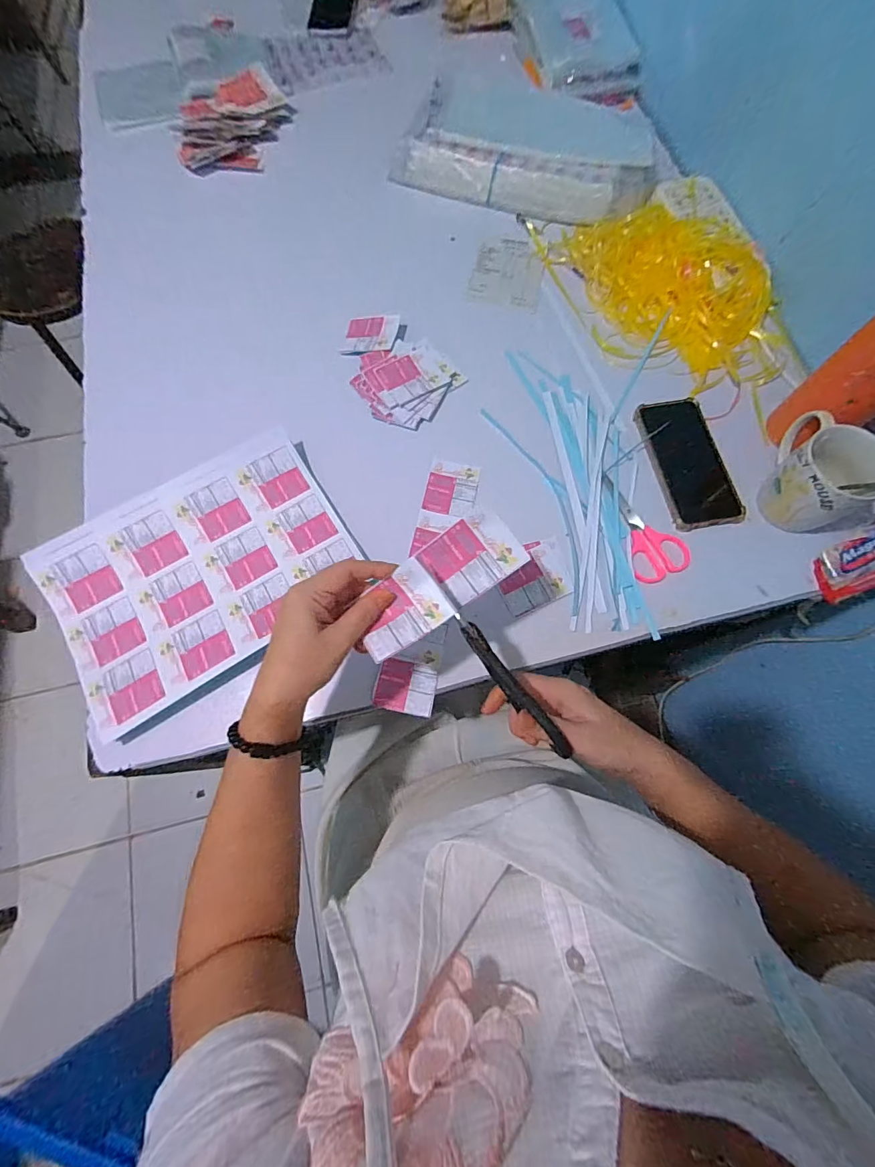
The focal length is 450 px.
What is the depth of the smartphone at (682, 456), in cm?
52.3
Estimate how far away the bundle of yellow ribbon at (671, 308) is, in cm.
60.4
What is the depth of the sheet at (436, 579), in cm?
36.1
